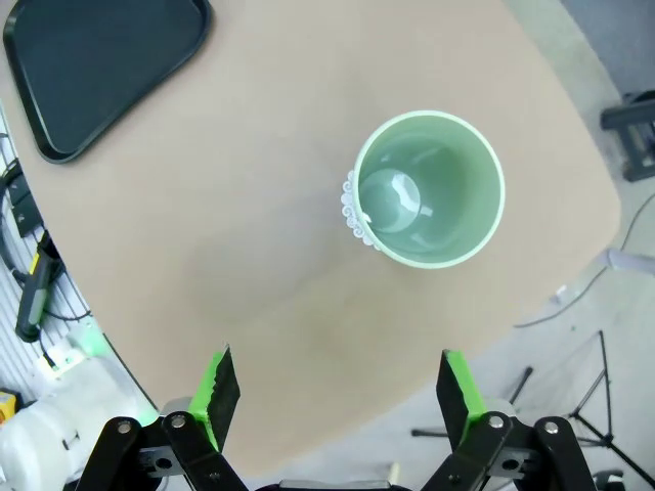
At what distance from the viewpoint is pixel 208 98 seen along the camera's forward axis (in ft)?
1.118

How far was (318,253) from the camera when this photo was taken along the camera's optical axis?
358mm

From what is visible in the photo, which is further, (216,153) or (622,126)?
(622,126)

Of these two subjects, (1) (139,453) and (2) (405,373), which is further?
(2) (405,373)

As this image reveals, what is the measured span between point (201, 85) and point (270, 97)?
0.252 ft

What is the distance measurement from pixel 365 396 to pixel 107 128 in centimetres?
40.6

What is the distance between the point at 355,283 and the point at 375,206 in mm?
78

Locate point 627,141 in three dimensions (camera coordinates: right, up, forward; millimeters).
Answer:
(1262, 486, 1147)

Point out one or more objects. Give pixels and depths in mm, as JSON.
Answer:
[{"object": "green cup", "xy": [430, 188], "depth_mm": 315}]

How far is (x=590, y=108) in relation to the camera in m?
1.189

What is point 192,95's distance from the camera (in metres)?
0.340

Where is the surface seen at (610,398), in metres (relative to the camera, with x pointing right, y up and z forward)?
(1.372, -0.693, 1.339)

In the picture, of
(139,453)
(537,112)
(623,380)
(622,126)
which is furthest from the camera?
(623,380)

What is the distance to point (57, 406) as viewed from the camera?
0.374m

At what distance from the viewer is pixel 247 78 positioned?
0.339 meters

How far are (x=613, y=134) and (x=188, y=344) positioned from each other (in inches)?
67.68

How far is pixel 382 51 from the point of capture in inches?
13.19

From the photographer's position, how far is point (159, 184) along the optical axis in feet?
1.149
